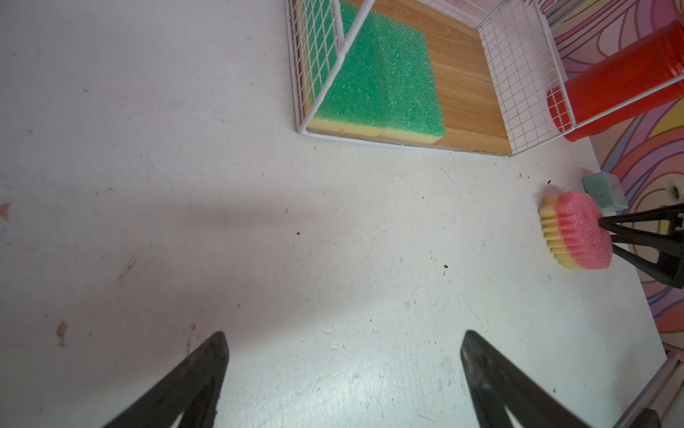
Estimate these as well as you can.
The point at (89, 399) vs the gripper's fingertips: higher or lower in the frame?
Lower
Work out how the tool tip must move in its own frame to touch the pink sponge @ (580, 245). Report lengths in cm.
Right by 31.9 centimetres / down by 9.7 centimetres / forward by 20.3 centimetres
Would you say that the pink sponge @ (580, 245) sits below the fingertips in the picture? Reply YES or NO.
NO
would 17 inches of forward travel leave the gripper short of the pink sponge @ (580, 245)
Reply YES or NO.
NO
